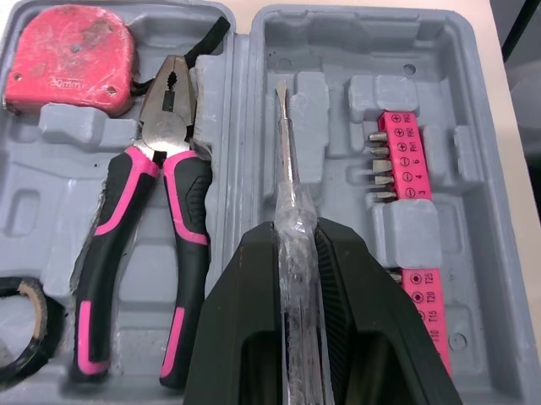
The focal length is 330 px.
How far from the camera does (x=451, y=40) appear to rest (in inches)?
7.04

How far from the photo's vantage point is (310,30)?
0.182m

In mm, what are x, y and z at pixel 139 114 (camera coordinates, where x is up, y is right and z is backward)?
(44, -64, -161)

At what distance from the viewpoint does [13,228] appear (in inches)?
6.13

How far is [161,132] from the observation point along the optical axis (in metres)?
0.158

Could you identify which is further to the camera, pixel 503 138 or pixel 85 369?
pixel 503 138

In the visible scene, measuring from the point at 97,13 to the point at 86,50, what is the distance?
0.021 metres

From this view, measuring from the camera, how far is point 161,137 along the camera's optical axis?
0.516ft

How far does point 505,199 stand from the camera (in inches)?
5.88

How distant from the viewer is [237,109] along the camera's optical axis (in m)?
0.162

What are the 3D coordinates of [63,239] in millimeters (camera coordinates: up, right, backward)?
(-16, -92, -146)

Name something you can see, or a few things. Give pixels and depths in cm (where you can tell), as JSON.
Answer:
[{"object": "red tape measure", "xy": [68, 56], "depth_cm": 16.6}, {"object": "clear-handled screwdriver", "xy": [286, 181]}]

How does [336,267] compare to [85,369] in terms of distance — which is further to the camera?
[85,369]

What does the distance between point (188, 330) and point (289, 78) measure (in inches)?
5.20

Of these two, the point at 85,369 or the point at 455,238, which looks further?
the point at 455,238

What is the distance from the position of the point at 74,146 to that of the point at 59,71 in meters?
0.037

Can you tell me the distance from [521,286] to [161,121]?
0.578 feet

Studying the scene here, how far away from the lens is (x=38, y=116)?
0.552 ft
